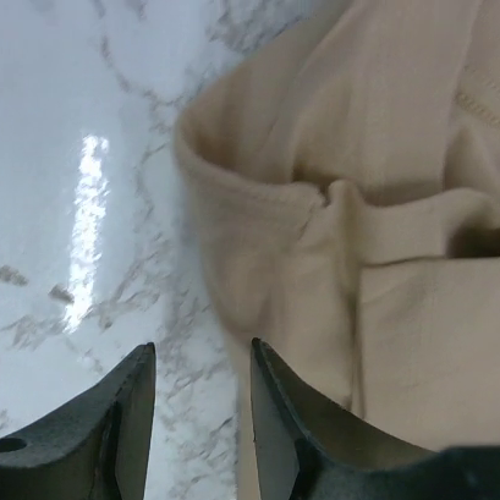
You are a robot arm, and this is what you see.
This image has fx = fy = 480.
What forward advance puts the fingertips level with the tan cloth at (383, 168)? approximately 3.6 cm
What's the horizontal offset of the tan cloth from the tool tip in this view? 5.3 cm to the right
